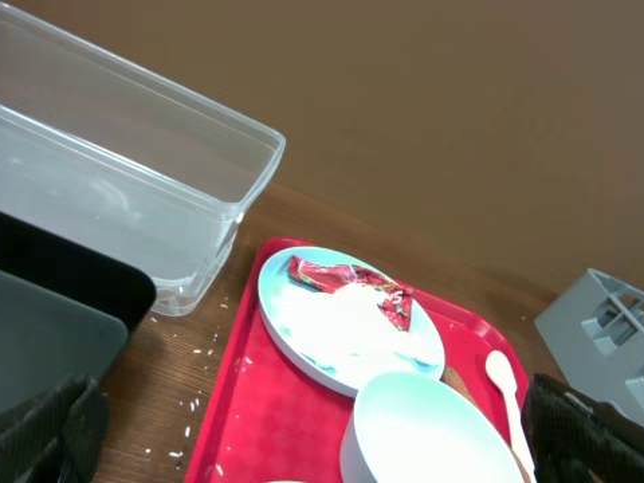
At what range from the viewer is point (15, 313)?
0.883 feet

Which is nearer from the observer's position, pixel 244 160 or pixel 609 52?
pixel 244 160

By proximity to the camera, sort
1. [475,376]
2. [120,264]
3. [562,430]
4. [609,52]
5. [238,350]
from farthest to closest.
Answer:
[609,52]
[475,376]
[238,350]
[120,264]
[562,430]

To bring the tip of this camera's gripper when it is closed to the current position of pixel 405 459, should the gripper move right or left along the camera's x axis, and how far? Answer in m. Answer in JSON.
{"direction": "right", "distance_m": 0.060}

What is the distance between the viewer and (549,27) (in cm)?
50.2

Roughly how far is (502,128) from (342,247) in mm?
258

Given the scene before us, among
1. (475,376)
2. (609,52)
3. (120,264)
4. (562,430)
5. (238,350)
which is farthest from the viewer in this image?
(609,52)

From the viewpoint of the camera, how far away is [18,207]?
33.1cm

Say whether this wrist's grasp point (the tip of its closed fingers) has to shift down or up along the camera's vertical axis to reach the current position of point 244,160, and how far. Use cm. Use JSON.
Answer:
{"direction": "up", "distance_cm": 11.7}

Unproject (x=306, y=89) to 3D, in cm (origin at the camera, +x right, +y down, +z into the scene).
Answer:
(-2.0, -19.1, 54.7)

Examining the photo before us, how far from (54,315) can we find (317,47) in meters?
0.41

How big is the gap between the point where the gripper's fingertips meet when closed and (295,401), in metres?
0.23

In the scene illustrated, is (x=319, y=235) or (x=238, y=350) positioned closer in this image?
(x=238, y=350)

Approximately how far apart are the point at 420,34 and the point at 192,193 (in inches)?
14.67

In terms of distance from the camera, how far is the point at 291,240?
46.7cm

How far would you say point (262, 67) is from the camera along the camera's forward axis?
53.7cm

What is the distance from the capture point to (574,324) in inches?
20.82

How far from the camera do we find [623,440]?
0.07 metres

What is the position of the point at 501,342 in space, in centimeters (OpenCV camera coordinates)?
(19.8, 11.2, 48.2)

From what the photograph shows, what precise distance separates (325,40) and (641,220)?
0.50 m

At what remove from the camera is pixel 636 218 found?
0.61 metres

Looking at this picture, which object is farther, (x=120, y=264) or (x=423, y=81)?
(x=423, y=81)

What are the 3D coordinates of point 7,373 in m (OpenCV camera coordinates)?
(-0.175, 0.074, 0.237)

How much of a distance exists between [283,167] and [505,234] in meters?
0.33

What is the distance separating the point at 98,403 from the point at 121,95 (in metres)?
0.41

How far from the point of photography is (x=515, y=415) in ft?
1.28

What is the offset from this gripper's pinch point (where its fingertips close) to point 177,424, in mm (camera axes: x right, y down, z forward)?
(-84, 76, 164)
